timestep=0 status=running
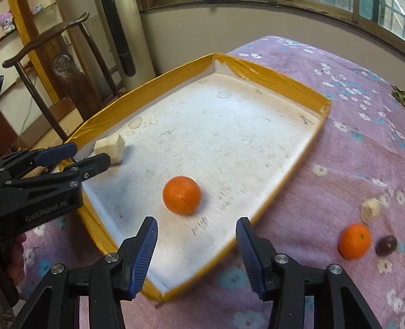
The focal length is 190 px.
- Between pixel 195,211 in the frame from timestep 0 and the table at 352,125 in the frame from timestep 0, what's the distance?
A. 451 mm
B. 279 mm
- B. 279 mm
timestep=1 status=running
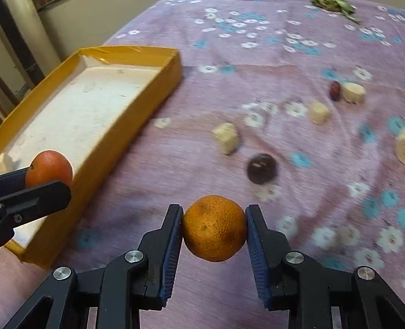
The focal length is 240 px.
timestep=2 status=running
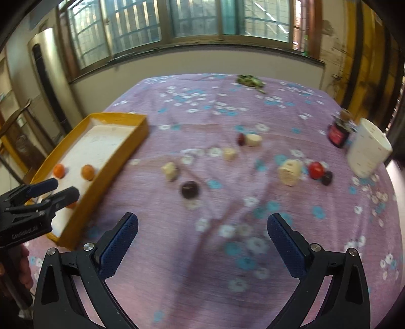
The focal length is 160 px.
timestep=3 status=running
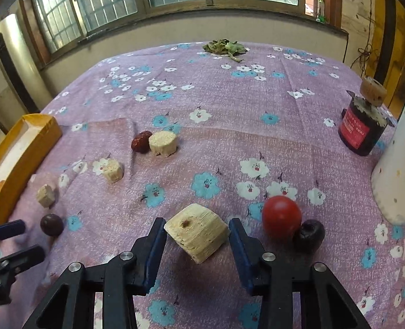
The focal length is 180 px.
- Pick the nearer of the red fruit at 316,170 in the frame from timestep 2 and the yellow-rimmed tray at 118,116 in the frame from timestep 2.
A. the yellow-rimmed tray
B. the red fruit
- B. the red fruit
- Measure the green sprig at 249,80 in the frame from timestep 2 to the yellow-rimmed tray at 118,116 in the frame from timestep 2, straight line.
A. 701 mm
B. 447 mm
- B. 447 mm
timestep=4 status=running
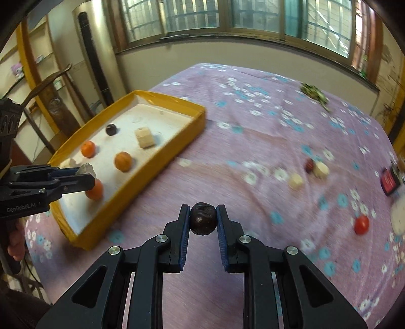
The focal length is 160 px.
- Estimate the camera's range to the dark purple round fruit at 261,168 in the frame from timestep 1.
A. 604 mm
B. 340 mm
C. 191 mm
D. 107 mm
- C. 191 mm
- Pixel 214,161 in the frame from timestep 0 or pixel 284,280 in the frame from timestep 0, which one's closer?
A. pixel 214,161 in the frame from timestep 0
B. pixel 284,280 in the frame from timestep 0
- B. pixel 284,280 in the frame from timestep 0
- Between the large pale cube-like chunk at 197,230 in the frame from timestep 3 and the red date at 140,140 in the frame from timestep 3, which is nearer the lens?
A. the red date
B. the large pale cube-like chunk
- B. the large pale cube-like chunk
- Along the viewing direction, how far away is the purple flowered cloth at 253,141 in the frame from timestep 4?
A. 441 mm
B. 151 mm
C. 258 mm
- C. 258 mm
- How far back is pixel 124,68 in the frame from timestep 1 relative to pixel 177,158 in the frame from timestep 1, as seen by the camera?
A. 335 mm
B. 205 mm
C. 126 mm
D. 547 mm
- C. 126 mm
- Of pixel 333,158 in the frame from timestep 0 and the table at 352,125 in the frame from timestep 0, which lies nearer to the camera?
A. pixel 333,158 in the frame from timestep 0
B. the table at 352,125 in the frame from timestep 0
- A. pixel 333,158 in the frame from timestep 0
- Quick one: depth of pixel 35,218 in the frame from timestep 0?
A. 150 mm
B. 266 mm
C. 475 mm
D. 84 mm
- D. 84 mm
